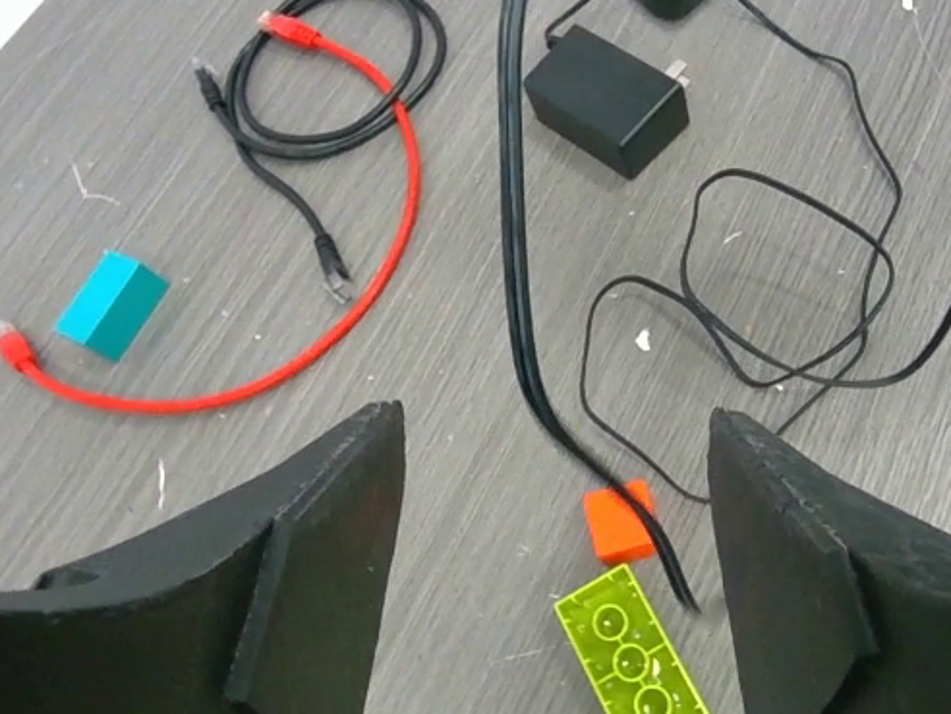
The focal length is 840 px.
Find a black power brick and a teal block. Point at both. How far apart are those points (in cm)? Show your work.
Black power brick: at (605, 97), depth ≈ 39.9 cm
Teal block: at (120, 295), depth ≈ 42.5 cm
Offset in the image plane ≈ 26.4 cm
Depth offset = 42.5 − 39.9 = 2.6 cm
Total distance = √(offset in the image plane² + depth offset²) = √(26.4² + 2.6²) = 26.5 cm
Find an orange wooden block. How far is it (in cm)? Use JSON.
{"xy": [621, 542], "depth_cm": 31.6}
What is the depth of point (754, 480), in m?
0.11
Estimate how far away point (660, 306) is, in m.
0.38
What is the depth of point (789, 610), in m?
0.10
